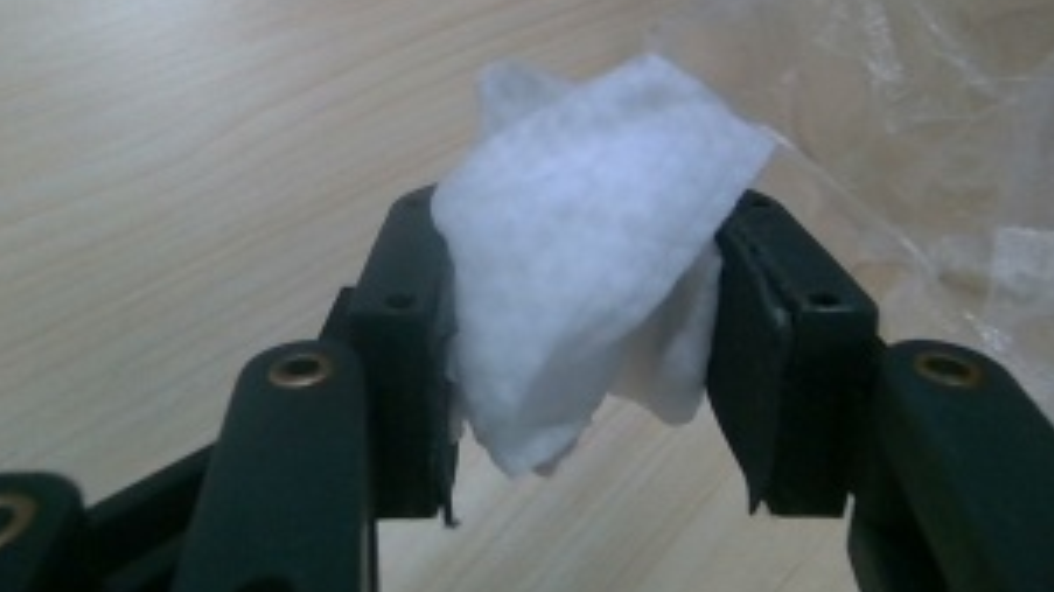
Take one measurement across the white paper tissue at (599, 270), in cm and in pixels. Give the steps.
Physical size ≈ 3.5 cm
Edge pixels: (437, 224), (716, 303)
Apparent size = √((716 − 437)² + (303 − 224)²) = 290 px
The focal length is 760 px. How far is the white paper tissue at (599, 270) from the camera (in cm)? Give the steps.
Distance from the camera = focal length × physical size / apparent size = 760 × 3.5 / 290 = 9.2 cm
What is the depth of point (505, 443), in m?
0.083
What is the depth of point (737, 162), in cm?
9.0
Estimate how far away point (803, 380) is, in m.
0.076
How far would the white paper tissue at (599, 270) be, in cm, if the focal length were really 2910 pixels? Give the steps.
Distance from the camera = focal length × physical size / apparent size = 2910 × 3.5 / 290 = 35.1 cm
